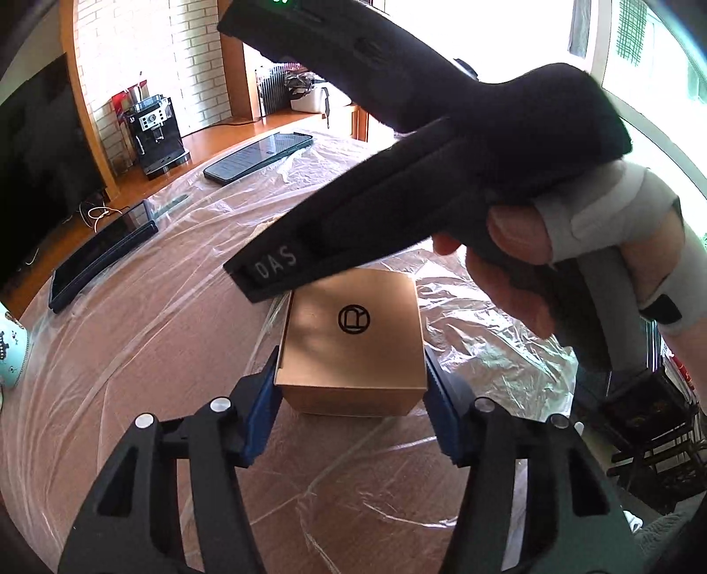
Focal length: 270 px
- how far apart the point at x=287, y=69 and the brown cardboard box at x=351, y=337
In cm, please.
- 175.2 centimetres.
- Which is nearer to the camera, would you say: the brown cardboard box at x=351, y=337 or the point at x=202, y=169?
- The brown cardboard box at x=351, y=337.
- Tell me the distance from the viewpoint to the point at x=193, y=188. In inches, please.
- 10.5 inches.
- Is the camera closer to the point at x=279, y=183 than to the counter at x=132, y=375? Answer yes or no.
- No.
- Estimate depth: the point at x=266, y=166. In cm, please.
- 28.8 centimetres.
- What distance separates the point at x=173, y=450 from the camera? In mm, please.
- 57 millimetres.
